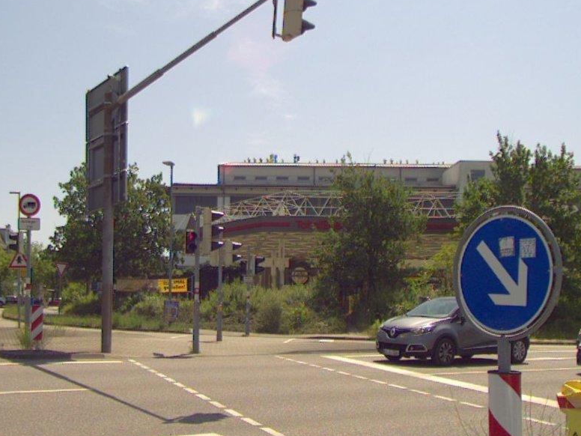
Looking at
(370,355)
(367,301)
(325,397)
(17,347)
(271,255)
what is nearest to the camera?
(325,397)

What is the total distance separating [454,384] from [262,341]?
27.0ft

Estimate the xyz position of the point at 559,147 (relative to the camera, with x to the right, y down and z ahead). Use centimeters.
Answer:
(1331, -330, 3967)

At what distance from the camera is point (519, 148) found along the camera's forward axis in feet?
127

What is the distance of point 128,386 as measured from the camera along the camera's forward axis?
10374 mm

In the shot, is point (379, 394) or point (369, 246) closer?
point (379, 394)

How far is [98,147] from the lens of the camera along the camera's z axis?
18.6m

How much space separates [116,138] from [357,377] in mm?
8369

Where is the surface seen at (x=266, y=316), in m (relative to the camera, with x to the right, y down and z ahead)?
(-1.10, 4.24, 32.89)

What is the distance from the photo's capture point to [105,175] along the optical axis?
17289mm

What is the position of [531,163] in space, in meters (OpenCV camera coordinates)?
(11.82, -2.49, 39.08)

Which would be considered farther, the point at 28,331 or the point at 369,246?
the point at 369,246

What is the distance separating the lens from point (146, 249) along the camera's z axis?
4126 centimetres

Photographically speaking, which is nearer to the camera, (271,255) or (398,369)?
(398,369)

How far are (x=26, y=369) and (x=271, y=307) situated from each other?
21.0 meters

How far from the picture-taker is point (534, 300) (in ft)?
13.1

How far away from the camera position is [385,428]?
817 cm

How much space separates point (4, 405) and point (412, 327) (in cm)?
1069

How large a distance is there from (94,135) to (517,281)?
51.7 ft

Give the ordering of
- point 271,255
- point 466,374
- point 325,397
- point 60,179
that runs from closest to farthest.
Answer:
1. point 325,397
2. point 466,374
3. point 60,179
4. point 271,255

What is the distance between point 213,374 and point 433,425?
491cm

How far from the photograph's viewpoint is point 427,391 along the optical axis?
1140cm

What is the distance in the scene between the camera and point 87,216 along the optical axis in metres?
41.7
